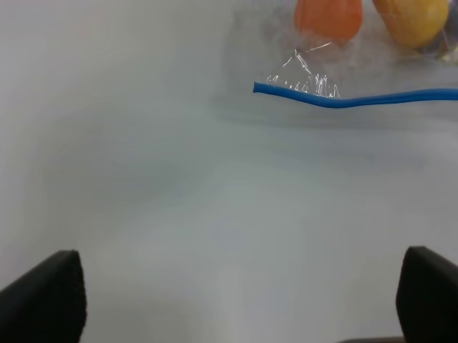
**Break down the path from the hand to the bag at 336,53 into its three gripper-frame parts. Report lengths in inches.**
4.8 inches right / 0.2 inches up / 16.9 inches forward.

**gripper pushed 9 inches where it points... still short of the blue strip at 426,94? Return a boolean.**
True

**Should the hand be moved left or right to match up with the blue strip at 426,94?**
Right.

